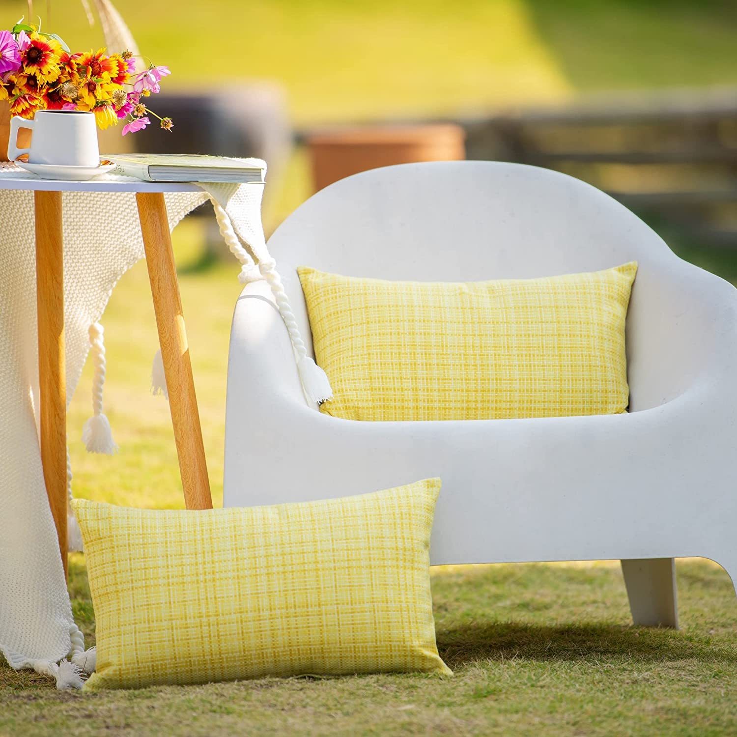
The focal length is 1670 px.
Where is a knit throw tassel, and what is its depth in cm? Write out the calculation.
Location: (98, 420)
Opposite edges: (97, 323), (99, 452)
Size in pixels = √((99 − 97)² + (452 − 323)²) = 129 px
Real size ≈ 20.9 cm
Distance from the camera = focal length × real size / size in pixels = 1670 × 20.9 / 129 = 270.6 cm
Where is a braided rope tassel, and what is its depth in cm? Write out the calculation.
Location: (304, 362)
Opposite edges: (265, 260), (322, 402)
Size in pixels = √((322 − 265)² + (402 − 260)²) = 153 px
Real size ≈ 22.0 cm
Distance from the camera = focal length × real size / size in pixels = 1670 × 22.0 / 153 = 240.1 cm
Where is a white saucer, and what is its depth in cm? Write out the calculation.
Location: (66, 171)
Opposite edges: (15, 163), (113, 168)
Size in pixels = √((113 − 15)² + (168 − 163)²) = 98 px
Real size ≈ 13.7 cm
Distance from the camera = focal length × real size / size in pixels = 1670 × 13.7 / 98 = 233.5 cm
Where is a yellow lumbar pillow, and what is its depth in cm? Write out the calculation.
Location: (262, 590)
Opposite edges: (94, 599), (427, 579)
Size in pixels = √((427 − 94)² + (599 − 579)²) = 334 px
Real size ≈ 43.3 cm
Distance from the camera = focal length × real size / size in pixels = 1670 × 43.3 / 334 = 216.5 cm
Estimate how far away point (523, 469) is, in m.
2.265
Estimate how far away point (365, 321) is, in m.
2.560
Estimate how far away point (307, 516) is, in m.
2.201
